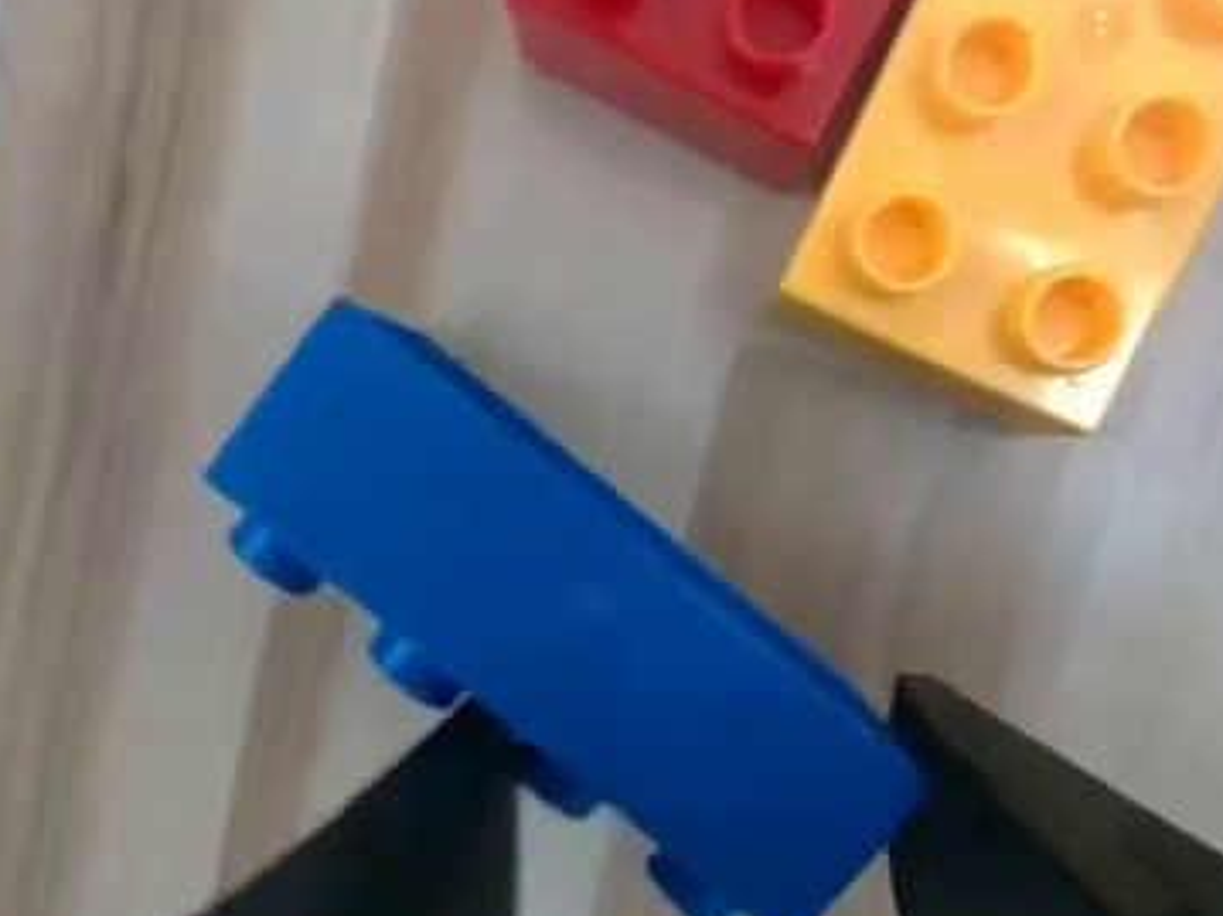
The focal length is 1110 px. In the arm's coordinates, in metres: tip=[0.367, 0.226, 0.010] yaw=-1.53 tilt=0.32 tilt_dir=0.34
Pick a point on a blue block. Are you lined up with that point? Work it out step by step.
Blue block: pixel (529, 662)
Spot straight below the gripper: (683, 734)
Gap right in the picture ~ -0.012 m
Gap up in the picture ~ 0.010 m
Picture right, in the arm's axes = (cos(yaw), sin(yaw)) = (cos(-1.53), sin(-1.53)) = (0.041, -0.999)
Picture up, in the arm's axes = (-sin(yaw), cos(yaw)) = (0.999, 0.041)
Move = gap right * picture right + gap up * picture up = -0.012 * (0.041, -0.999) + 0.010 * (0.999, 0.041) = (0.009, 0.012) m
Goal = tip + move = (0.367, 0.226) + (0.009, 0.012) = (0.376, 0.238) m
Length of the move = sqrt(0.009**2 + 0.012**2) = 0.015 m
Lined up (within 0.02 m)? 0.015 < 0.02, so yes
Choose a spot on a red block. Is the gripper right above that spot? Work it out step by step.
Red block: pixel (717, 15)
Spot straight below the gripper: (683, 734)
Gap right in the picture ~ 0.003 m
Gap up in the picture ~ 0.066 m
Picture right, in the arm's axes = (cos(yaw), sin(yaw)) = (cos(-1.53), sin(-1.53)) = (0.041, -0.999)
Picture up, in the arm's axes = (-sin(yaw), cos(yaw)) = (0.999, 0.041)
Move = gap right * picture right + gap up * picture up = 0.003 * (0.041, -0.999) + 0.066 * (0.999, 0.041) = (0.066, 0.000) m
Goal = tip + move = (0.367, 0.226) + (0.066, 0.000) = (0.433, 0.226) m
Length of the move = sqrt(0.066**2 + 0.000**2) = 0.066 m
Lined up (within 0.02 m)? 0.066 >= 0.02, so no
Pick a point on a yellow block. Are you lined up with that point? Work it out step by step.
Yellow block: pixel (1074, 151)
Spot straight below the gripper: (683, 734)
Gap right in the picture ~ 0.033 m
Gap up in the picture ~ 0.054 m
Picture right, in the arm's axes = (cos(yaw), sin(yaw)) = (cos(-1.53), sin(-1.53)) = (0.041, -0.999)
Picture up, in the arm's axes = (-sin(yaw), cos(yaw)) = (0.999, 0.041)
Move = gap right * picture right + gap up * picture up = 0.033 * (0.041, -0.999) + 0.054 * (0.999, 0.041) = (0.055, -0.031) m
Goal = tip + move = (0.367, 0.226) + (0.055, -0.031) = (0.422, 0.195) m
Length of the move = sqrt(0.055**2 + (-0.031)**2) = 0.063 m
Lined up (within 0.02 m)? 0.063 >= 0.02, so no
